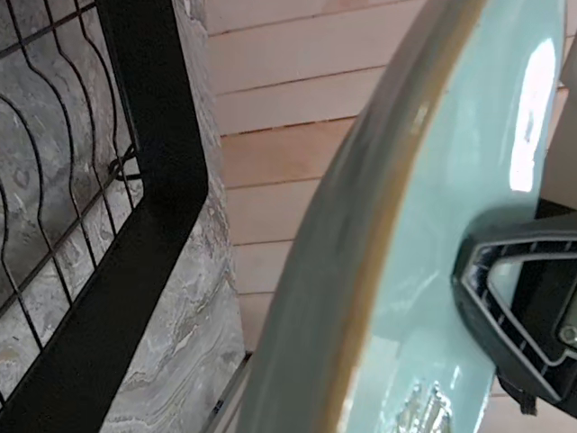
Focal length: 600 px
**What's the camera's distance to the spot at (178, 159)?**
It's about 0.428 meters away.

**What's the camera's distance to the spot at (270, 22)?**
It's about 0.774 meters away.

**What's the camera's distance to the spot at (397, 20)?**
It's about 0.754 meters away.

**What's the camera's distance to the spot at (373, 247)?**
It's about 0.069 meters away.

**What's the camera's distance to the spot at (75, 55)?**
It's about 0.394 meters away.

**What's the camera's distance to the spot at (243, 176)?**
It's about 0.808 meters away.

